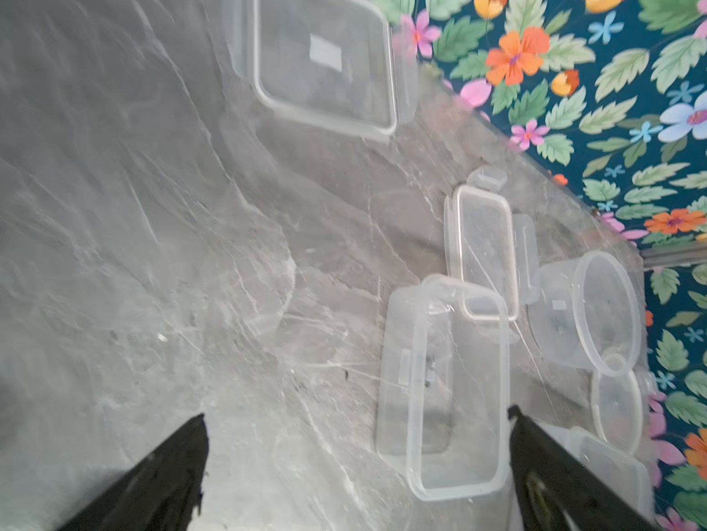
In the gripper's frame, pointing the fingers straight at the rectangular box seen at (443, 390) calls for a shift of 9.0 cm to the right and 19.9 cm down.
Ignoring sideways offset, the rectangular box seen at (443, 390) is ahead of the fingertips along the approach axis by 18.9 cm.
